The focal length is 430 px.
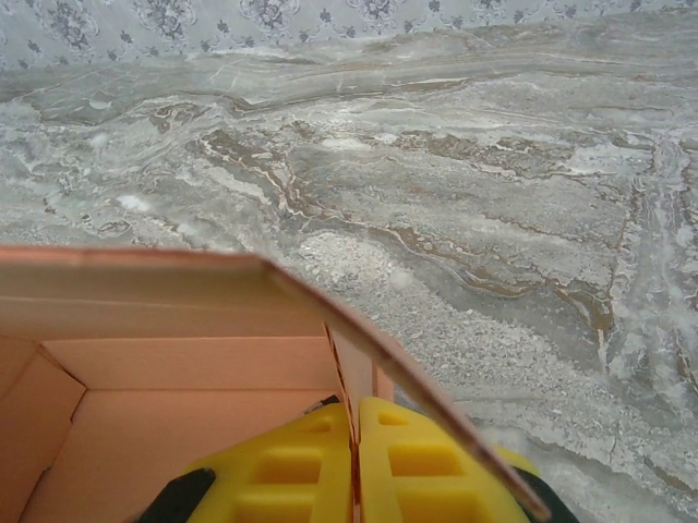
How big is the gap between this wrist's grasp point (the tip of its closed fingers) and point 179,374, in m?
0.112

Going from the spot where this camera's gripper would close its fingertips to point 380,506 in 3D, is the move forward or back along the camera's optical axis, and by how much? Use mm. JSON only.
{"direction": "back", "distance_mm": 38}

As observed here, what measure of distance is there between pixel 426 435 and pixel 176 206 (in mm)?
266

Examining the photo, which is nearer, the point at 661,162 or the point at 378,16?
the point at 661,162

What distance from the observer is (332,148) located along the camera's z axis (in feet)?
1.041

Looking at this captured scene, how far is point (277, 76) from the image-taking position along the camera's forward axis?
1.337 feet

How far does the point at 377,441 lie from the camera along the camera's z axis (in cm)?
7.2

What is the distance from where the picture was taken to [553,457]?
164mm

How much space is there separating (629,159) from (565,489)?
0.216 meters

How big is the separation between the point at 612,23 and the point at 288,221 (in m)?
0.381

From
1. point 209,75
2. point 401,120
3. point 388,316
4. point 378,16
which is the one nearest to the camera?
point 388,316

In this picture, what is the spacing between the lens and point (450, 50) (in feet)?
1.324

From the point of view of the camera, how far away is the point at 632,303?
0.670 ft

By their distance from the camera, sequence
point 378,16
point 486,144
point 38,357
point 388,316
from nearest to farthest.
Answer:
point 38,357, point 388,316, point 486,144, point 378,16

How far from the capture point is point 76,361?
6.79 inches

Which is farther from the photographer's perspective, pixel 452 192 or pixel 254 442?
pixel 452 192

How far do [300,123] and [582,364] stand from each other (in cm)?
26.6

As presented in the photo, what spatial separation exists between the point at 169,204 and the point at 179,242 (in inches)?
1.68

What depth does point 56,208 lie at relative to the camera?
0.307 meters

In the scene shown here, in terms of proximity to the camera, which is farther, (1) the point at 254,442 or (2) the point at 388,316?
(2) the point at 388,316

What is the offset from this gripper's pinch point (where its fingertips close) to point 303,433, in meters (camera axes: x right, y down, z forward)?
(-0.009, -0.005, -0.017)

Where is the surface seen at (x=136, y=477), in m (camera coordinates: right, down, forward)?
(-0.088, 0.090, 0.175)

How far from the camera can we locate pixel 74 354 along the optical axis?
0.551 ft

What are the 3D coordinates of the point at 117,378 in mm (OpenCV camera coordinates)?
(-102, 51, 184)

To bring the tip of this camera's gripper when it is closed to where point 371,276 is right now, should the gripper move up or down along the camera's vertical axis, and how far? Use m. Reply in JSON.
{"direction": "up", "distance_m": 0.028}

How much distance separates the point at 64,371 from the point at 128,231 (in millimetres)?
123

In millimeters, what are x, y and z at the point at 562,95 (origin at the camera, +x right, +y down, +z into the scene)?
(166, -131, 332)
